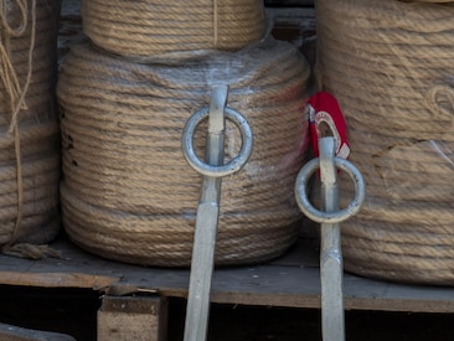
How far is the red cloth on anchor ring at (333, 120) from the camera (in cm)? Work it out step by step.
Endpoints: (328, 92), (337, 156)
Physical size: about 13.6 cm
Apparent size = sqrt((337 - 328)^2 + (156 - 92)^2) = 65 px
Focal length: about 2620 px
Distance = focal length * physical size / apparent size = 2620 * 13.6 / 65 = 548.2 cm
